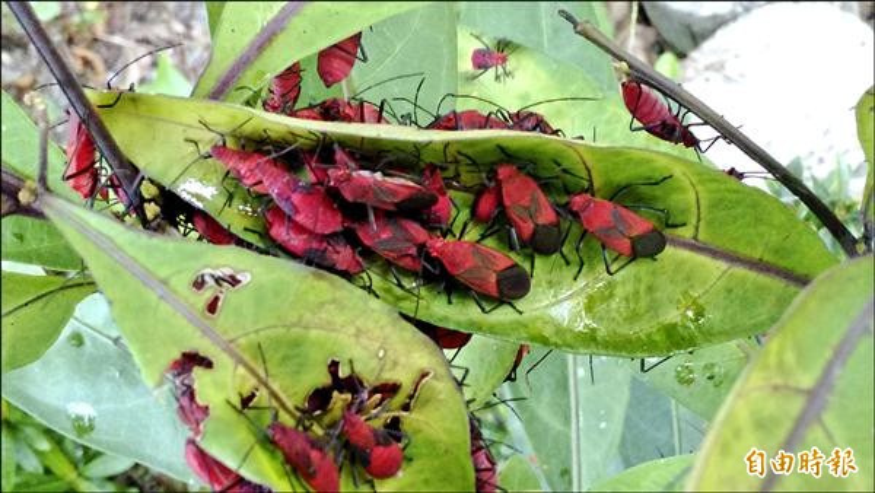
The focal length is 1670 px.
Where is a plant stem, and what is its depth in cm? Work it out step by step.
Position in the image: (719, 127)
Edge pixels: (559, 10), (856, 241)
Size in the image = √((856 - 559)² + (241 - 10)²) = 376 px
True size ≈ 5.2 cm
Distance from the camera = focal length · true size / size in the image = 1670 · 5.2 / 376 = 23.1 cm
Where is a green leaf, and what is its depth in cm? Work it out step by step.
Position in the image: (559, 309)
Edge pixels: (110, 129), (798, 286)
Size in the image = √((798 - 110)² + (286 - 129)²) = 706 px
True size ≈ 9.9 cm
Distance from the camera = focal length · true size / size in the image = 1670 · 9.9 / 706 = 23.4 cm
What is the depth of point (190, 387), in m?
0.211
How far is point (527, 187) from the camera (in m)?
0.228
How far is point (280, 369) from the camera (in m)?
0.214
